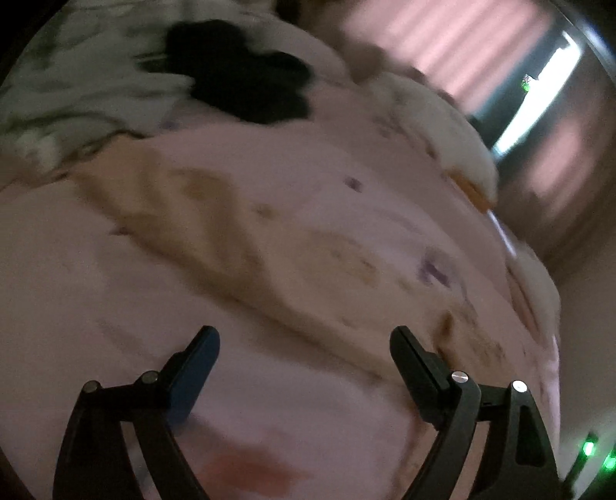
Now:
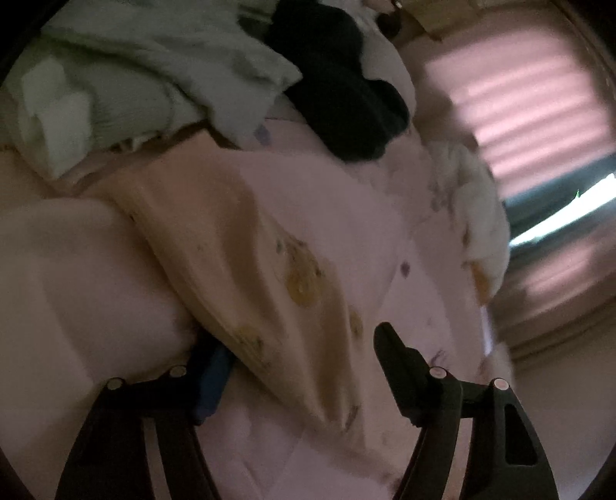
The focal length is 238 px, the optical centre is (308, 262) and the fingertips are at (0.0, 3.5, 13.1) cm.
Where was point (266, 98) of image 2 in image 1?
[162, 104]
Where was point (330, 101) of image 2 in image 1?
[225, 86]
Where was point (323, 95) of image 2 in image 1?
[219, 84]
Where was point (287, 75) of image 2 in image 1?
[179, 84]
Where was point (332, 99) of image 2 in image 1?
[226, 83]
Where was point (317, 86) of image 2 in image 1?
[212, 81]
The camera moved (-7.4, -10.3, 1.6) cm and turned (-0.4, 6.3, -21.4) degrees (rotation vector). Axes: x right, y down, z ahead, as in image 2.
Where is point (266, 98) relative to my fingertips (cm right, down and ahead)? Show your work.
Same point in image 1: (162, 104)
Lens distortion: too large to triangulate
Estimated depth ≈ 14.5 cm
Right of the camera ≈ -3.1 cm
Down from the camera ≈ -12.2 cm
Offset = (right, down, depth) - fingertips = (-3.1, -12.2, 14.5) - (0.0, 3.5, 13.1) = (-3.1, -15.7, 1.4) cm
Would the fingertips close on that exact spot? no
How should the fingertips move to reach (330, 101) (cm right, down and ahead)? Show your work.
Same point in image 1: (225, 86)
Lens distortion: too large to triangulate
Estimated depth ≈ 24.2 cm
Right of the camera ≈ 2.7 cm
Down from the camera ≈ -19.7 cm
Offset = (right, down, depth) - fingertips = (2.7, -19.7, 24.2) - (0.0, 3.5, 13.1) = (2.7, -23.2, 11.1) cm
Would the fingertips close on that exact spot? no
